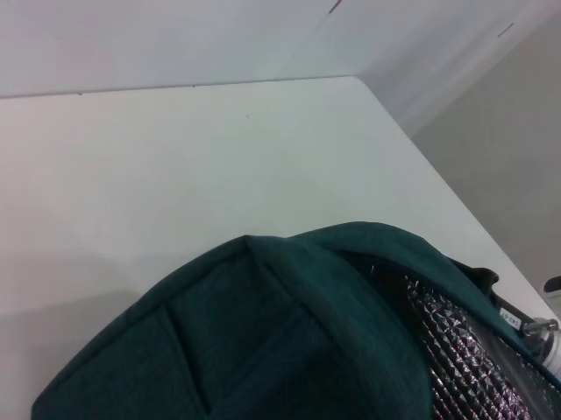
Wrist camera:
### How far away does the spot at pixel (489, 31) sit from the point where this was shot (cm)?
103.1 cm

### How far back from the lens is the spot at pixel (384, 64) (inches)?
32.3 in

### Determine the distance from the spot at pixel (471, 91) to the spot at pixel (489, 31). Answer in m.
0.432 m

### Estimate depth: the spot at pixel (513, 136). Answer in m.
1.431 m

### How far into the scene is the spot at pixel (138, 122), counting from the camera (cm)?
45.5 cm

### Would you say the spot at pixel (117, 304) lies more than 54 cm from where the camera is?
no

